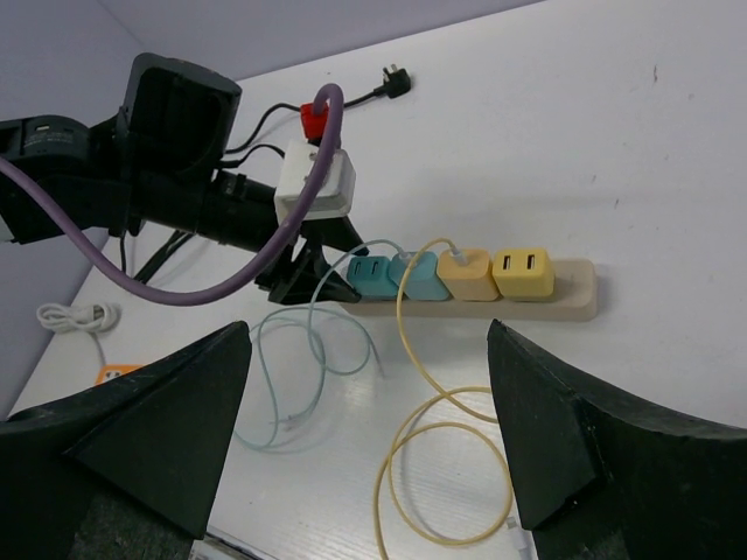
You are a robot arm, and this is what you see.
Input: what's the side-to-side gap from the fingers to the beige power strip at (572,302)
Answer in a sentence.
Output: My estimate is 6.1 inches right.
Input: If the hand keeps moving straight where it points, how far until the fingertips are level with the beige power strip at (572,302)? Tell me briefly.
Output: 5.3 inches along the approach axis.
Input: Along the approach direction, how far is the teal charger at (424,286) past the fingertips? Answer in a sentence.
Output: The teal charger at (424,286) is 6.5 inches ahead.
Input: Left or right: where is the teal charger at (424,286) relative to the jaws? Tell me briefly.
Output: Right for the teal charger at (424,286).
